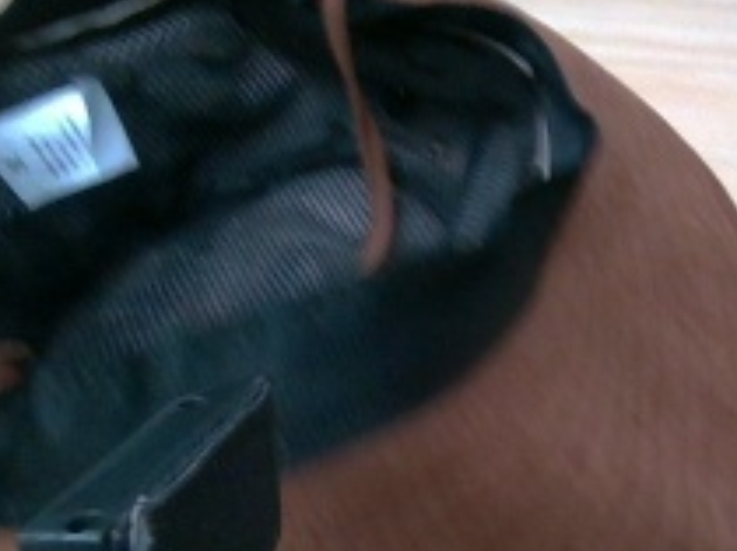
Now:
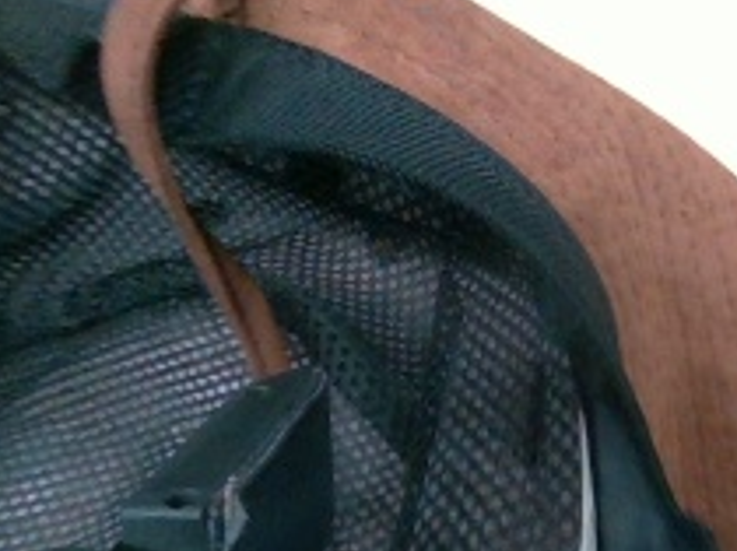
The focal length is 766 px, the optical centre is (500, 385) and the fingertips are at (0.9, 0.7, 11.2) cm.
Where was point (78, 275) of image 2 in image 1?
[262, 154]
